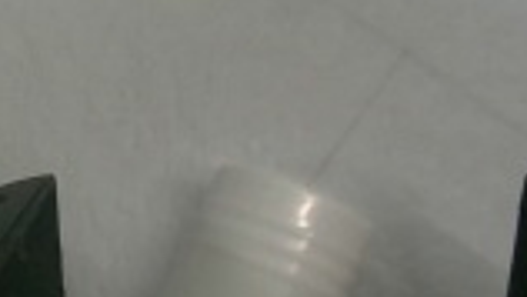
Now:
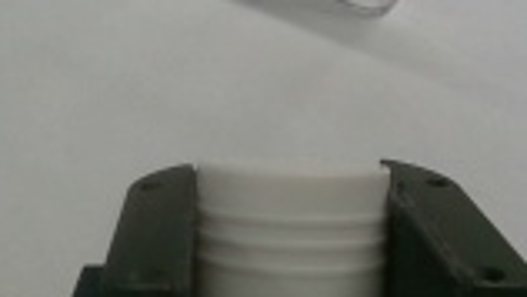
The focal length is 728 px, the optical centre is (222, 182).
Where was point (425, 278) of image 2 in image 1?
on the gripper
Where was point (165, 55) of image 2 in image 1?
out of view
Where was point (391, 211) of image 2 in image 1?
on the gripper
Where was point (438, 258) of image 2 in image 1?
on the gripper
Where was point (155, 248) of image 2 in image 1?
on the gripper
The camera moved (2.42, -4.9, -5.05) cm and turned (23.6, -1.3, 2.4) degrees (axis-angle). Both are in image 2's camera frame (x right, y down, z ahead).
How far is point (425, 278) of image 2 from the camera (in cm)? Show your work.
Same point in image 1: it moves with the camera, so can't triangulate
Depth by eye ≈ 8.3 cm
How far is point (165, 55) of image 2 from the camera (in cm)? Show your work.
Same point in image 1: out of view, so can't triangulate
Depth by eye ≈ 26.6 cm
